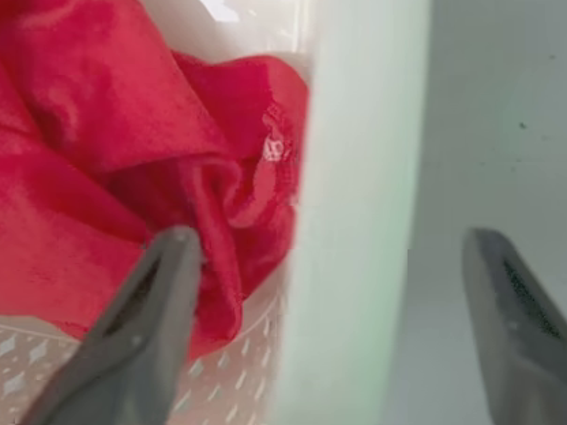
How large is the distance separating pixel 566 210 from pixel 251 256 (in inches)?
4.24

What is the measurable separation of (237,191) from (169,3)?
6.7 cm

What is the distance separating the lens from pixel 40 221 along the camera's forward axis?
0.647 feet

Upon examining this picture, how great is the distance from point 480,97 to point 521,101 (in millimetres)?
13

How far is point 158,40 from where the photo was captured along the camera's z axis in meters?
0.21

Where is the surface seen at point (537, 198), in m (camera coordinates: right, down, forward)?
(0.086, -0.005, 0.226)

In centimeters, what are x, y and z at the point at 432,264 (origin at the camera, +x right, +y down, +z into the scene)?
(5.3, 1.9, 24.0)

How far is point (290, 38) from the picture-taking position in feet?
0.73

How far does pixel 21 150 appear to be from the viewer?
0.20 m

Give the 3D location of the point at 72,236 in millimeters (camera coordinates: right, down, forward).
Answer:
(-62, 7, 201)

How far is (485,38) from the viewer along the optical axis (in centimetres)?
21.6

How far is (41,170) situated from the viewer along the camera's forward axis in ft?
0.66

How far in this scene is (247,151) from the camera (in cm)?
21.9

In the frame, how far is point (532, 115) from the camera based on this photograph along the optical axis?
0.22 metres

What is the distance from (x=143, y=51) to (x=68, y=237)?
61 millimetres

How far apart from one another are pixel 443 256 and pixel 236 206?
0.08 m

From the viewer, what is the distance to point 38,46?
0.672 ft
